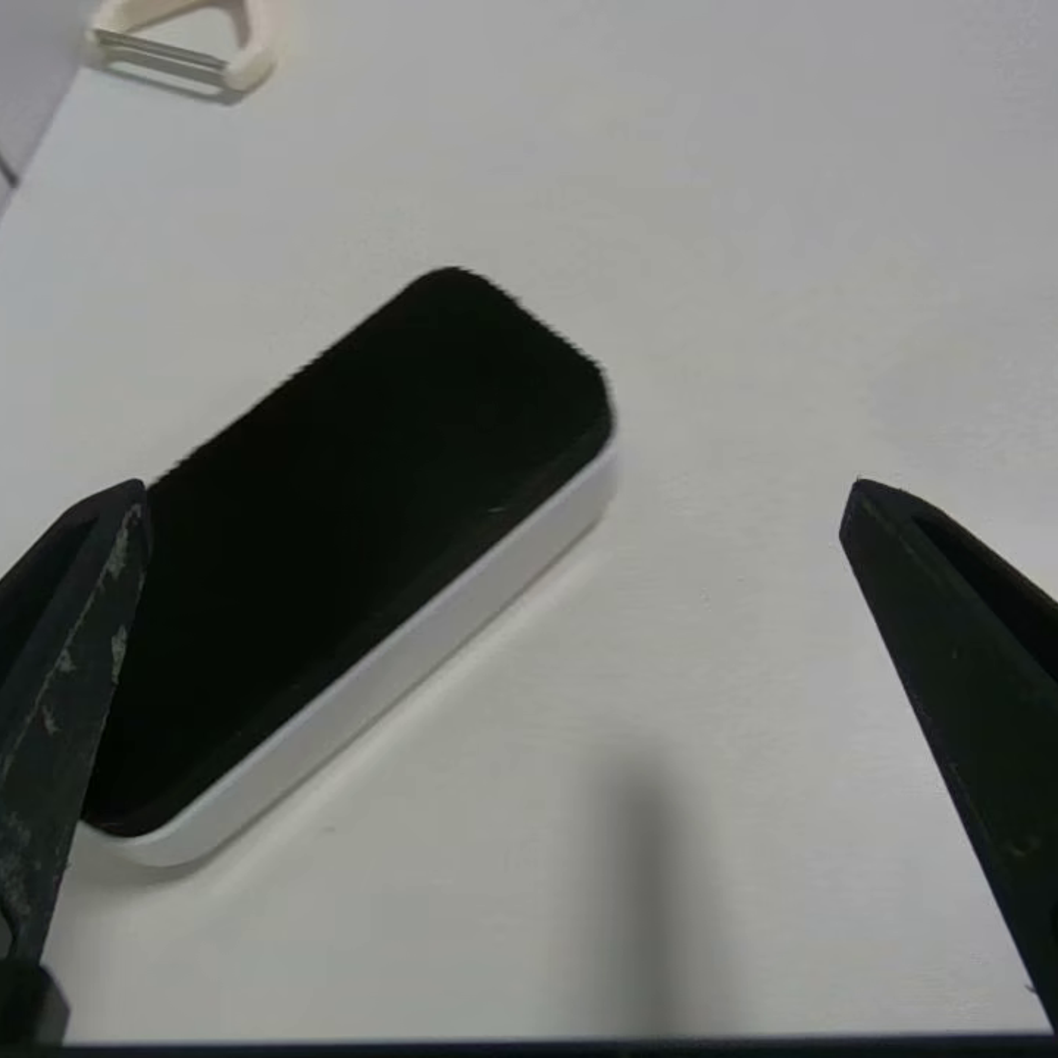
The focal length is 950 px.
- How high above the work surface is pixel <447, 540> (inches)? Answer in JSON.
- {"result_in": 1.2}
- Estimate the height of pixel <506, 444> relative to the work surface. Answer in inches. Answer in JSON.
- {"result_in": 1.2}
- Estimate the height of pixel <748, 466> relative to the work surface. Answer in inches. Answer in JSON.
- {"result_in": 0.0}
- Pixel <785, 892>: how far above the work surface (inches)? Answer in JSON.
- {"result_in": 0.0}
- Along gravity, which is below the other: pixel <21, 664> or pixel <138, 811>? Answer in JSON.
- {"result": "pixel <138, 811>"}
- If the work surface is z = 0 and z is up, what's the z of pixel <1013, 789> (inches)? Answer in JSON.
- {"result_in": 3.3}
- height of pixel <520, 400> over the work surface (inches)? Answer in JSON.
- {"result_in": 1.2}
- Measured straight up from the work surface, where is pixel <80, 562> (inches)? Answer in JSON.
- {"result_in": 3.7}
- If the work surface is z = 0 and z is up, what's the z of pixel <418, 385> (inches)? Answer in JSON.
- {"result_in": 1.2}
